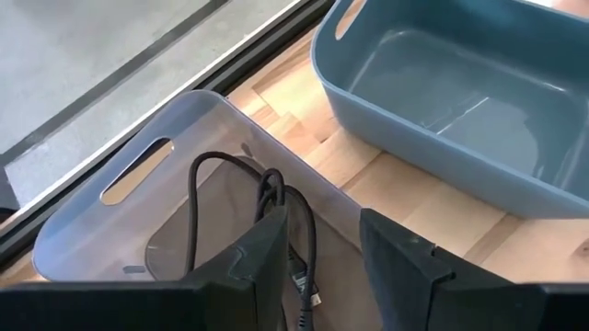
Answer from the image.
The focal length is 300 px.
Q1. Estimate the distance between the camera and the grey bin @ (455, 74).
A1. About 25.4 cm.

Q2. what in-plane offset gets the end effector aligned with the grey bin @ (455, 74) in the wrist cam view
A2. 12.5 cm to the right and 4.4 cm up.

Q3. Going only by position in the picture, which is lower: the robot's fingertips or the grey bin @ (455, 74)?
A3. The robot's fingertips.

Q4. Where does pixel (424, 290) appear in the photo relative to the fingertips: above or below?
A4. Below.

